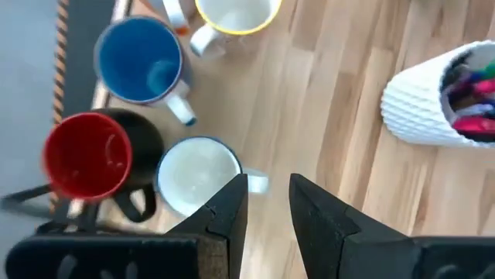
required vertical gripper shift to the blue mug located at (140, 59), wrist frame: 4.6 cm up.
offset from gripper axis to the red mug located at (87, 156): 19.3 cm to the left / 5.6 cm down.
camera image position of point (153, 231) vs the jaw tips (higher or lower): Lower.
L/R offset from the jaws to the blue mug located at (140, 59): 14.5 cm to the left.
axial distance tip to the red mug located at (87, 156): 16.1 cm.
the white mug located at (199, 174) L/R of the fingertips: Left.
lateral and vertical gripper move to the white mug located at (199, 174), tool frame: 5.9 cm to the left / 5.9 cm down.
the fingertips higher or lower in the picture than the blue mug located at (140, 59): Lower.
